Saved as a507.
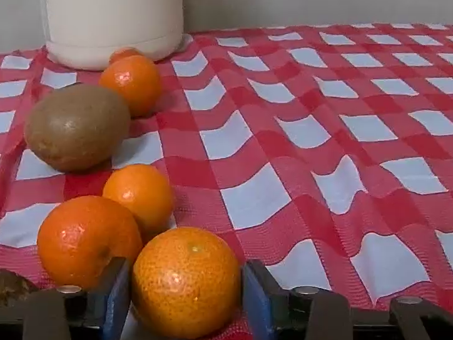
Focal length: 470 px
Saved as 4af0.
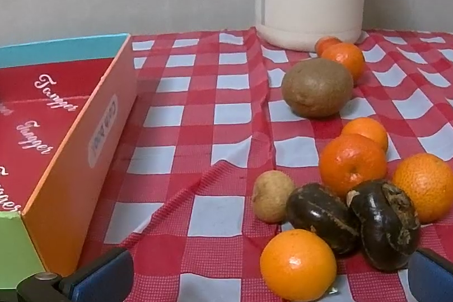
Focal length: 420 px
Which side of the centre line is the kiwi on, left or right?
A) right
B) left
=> A
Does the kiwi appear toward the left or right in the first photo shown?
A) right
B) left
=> B
